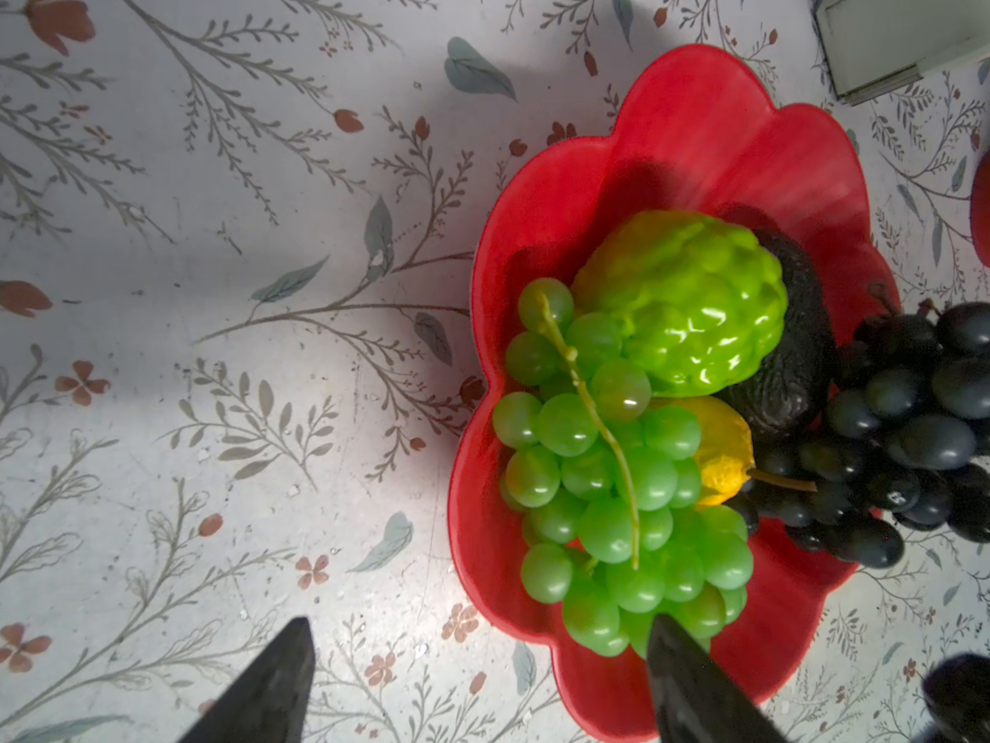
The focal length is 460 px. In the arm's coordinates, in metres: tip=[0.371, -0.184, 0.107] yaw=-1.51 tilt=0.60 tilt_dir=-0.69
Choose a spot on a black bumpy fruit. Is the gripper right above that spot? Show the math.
Black bumpy fruit: pixel (982, 701)
Going straight down, the gripper lands at: (372, 511)
Error right in the image: about 0.167 m
Error up in the image: about -0.047 m
Image right, in the arm's axes = (cos(yaw), sin(yaw)) = (cos(-1.51), sin(-1.51)) = (0.061, -0.998)
Image up, in the arm's axes = (-sin(yaw), cos(yaw)) = (0.998, 0.061)
Move = error right * image right + error up * image up = 0.167 * (0.061, -0.998) + (-0.047) * (0.998, 0.061) = (-0.037, -0.170) m
New position = tip + move = (0.371, -0.184) + (-0.037, -0.170) = (0.334, -0.354) m
Length of the move = sqrt((-0.037)^2 + (-0.170)^2) = 0.174 m
Lined up (within 0.02 m)? 0.174 >= 0.02, so no
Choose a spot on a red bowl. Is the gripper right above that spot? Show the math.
Red bowl: pixel (702, 149)
Going straight down, the gripper lands at: (372, 511)
Error right in the image: about 0.134 m
Error up in the image: about 0.138 m
Image right, in the arm's axes = (cos(yaw), sin(yaw)) = (cos(-1.51), sin(-1.51)) = (0.061, -0.998)
Image up, in the arm's axes = (-sin(yaw), cos(yaw)) = (0.998, 0.061)
Move = error right * image right + error up * image up = 0.134 * (0.061, -0.998) + 0.138 * (0.998, 0.061) = (0.146, -0.125) m
New position = tip + move = (0.371, -0.184) + (0.146, -0.125) = (0.517, -0.309) m
Length of the move = sqrt(0.146^2 + (-0.125)^2) = 0.192 m
Lined up (within 0.02 m)? 0.192 >= 0.02, so no
